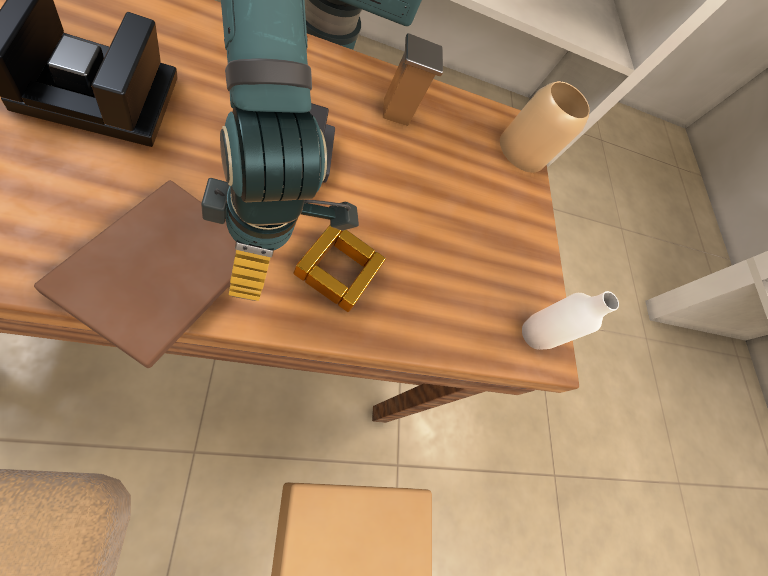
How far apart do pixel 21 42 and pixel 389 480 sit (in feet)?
4.182

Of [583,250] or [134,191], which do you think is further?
[583,250]

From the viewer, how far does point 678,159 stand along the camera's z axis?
264.4 centimetres

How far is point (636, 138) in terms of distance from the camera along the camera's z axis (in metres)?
2.570

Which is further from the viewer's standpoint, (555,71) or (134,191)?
(555,71)

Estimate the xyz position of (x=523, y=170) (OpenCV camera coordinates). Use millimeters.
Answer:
(278, -234, 841)

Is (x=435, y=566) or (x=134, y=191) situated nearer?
(x=134, y=191)

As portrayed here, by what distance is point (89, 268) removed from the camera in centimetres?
48.0

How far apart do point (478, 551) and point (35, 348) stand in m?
1.400

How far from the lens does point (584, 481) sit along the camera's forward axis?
5.029 feet

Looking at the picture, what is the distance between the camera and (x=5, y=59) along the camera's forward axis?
476 mm

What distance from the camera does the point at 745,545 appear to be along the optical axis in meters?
1.669

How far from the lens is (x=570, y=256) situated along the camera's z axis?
1.966 m

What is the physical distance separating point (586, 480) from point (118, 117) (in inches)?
68.26

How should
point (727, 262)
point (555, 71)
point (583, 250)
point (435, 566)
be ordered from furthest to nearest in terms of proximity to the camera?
1. point (727, 262)
2. point (555, 71)
3. point (583, 250)
4. point (435, 566)

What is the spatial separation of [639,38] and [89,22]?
1869 mm

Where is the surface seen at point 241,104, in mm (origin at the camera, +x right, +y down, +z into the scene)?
(-101, -130, 299)

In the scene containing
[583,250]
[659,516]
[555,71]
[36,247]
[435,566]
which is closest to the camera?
[36,247]

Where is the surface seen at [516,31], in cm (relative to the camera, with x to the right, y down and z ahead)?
(63.2, -122.4, 201.0)

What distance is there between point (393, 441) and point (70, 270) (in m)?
1.087

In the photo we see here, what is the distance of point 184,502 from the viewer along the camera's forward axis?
3.619ft

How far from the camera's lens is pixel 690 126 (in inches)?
110.15

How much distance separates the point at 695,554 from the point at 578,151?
1.896 meters
